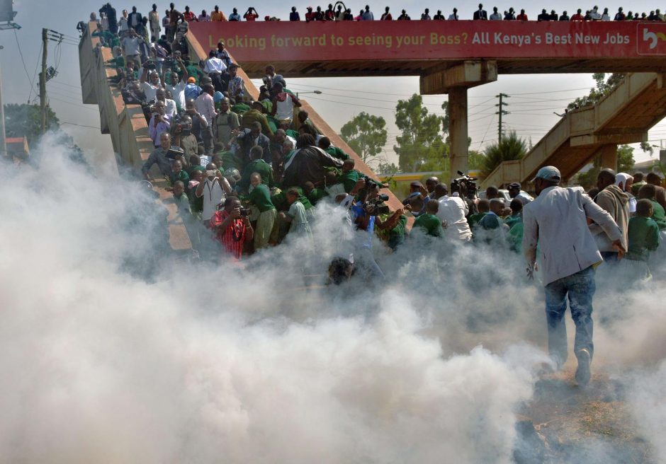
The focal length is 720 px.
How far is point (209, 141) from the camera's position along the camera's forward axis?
11.0m

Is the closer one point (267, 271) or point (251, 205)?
point (267, 271)

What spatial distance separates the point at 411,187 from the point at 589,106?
74.8ft

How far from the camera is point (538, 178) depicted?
552 cm

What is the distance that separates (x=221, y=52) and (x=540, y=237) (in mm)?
10687

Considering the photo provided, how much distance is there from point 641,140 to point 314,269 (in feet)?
85.3

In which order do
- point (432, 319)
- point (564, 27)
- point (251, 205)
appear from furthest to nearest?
point (564, 27) > point (251, 205) > point (432, 319)

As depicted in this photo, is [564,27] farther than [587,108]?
No

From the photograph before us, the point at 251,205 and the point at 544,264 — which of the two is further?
the point at 251,205

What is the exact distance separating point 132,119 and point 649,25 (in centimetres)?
2000

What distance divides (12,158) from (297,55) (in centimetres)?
1799

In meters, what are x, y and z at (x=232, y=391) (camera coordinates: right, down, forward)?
(-0.52, 0.83, 3.72)

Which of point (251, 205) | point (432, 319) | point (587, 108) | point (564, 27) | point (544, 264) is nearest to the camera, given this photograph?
point (544, 264)

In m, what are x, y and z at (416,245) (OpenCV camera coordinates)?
(0.94, 0.15, 8.08)

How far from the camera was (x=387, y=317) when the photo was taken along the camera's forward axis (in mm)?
4996

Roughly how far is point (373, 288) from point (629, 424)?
327 cm

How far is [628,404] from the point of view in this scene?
4508 mm

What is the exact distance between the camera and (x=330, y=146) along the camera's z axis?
1060 cm

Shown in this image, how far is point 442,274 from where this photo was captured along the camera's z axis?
7.85m

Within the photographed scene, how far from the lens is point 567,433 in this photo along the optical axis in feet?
13.4

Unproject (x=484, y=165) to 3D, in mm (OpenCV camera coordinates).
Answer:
(7286, -3210, 34469)

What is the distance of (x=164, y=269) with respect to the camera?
5.84 metres

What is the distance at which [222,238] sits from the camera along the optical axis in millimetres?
7688
